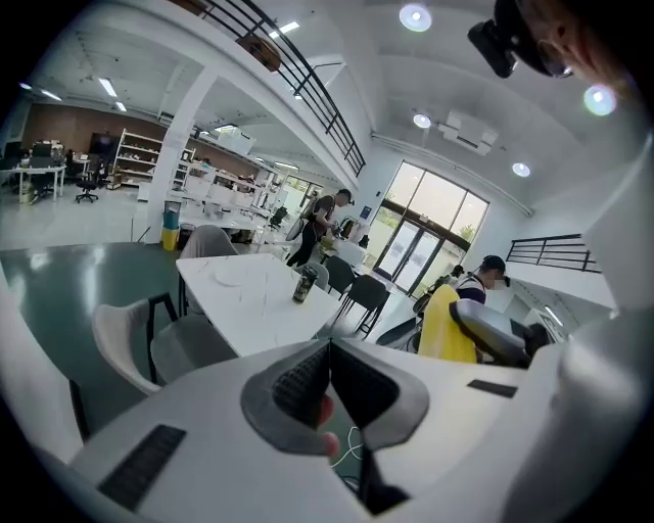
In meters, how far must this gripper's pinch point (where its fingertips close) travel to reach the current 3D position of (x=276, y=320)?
0.567

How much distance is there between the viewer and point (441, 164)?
4.050 m

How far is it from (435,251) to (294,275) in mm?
5423

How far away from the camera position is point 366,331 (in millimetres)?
2102

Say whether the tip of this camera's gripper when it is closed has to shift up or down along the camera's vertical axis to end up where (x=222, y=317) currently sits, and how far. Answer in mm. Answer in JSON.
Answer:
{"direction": "down", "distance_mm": 137}

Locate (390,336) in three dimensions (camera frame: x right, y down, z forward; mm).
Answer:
(491, 567, 1087)

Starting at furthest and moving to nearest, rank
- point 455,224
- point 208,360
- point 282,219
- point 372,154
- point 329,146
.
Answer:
1. point 282,219
2. point 372,154
3. point 455,224
4. point 329,146
5. point 208,360

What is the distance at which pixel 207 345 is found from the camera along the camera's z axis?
591 millimetres

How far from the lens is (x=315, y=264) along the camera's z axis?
1.428 meters

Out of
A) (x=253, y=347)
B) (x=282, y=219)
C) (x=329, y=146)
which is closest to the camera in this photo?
(x=253, y=347)

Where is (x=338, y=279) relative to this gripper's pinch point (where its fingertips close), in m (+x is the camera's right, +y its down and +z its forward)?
(0.132, 0.145, 1.813)

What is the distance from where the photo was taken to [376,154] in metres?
4.964

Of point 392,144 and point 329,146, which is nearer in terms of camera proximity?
point 329,146

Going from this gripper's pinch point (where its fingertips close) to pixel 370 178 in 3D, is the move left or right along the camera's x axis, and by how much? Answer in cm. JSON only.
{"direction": "right", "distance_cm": 156.1}

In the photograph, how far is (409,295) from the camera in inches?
200.63

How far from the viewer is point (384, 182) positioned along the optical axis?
16.353ft

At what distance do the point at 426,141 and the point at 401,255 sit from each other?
4.064 meters

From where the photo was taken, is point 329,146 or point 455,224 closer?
point 329,146

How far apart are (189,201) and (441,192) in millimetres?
6960

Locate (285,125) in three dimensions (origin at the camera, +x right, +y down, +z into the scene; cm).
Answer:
(-71.6, -237.2, 207.0)

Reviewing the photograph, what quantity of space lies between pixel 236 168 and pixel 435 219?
8.330 m

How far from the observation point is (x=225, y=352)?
2.011 ft

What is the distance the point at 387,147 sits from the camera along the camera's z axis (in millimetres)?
4805

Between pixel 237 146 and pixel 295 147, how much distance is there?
255.4 cm

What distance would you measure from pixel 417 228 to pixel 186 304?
5971mm

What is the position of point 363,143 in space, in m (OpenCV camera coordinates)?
(1.227, -4.143, 4.466)
